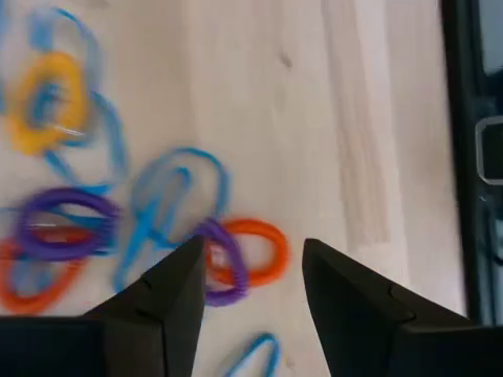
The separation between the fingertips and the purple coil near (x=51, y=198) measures 127 mm.
